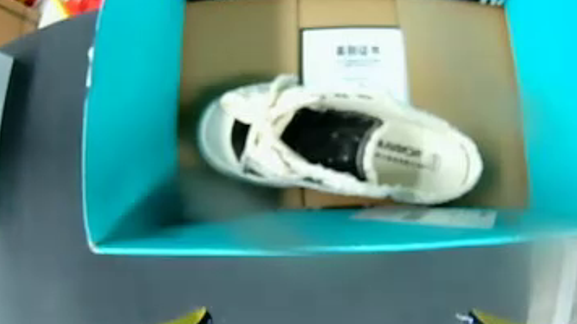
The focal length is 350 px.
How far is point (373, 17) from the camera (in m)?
0.34
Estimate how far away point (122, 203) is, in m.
0.24
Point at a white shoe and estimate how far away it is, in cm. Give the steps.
Location: (282, 133)
Opposite edges: (334, 192), (347, 90)
Span in the image = √((347 - 334)² + (192 - 90)²) = 103 px
True span ≈ 7.9 cm
Depth = focal length × true span / span in the image = 350 × 7.9 / 103 = 26.8 cm
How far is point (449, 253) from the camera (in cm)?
34.8
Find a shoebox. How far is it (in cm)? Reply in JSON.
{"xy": [203, 17], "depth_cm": 33.5}
